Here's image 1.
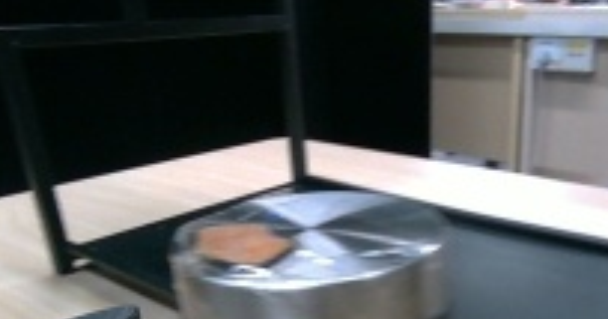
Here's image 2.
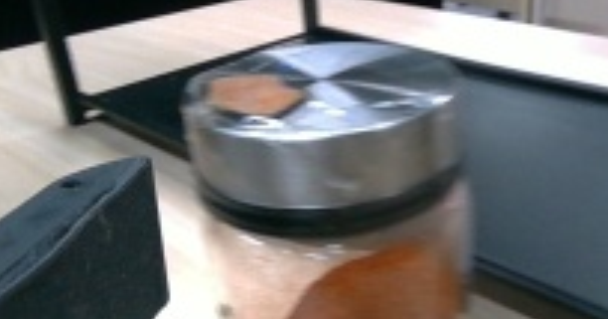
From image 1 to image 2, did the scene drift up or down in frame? Up
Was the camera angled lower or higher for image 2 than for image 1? Lower
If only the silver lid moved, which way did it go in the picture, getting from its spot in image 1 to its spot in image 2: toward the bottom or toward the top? Toward the top
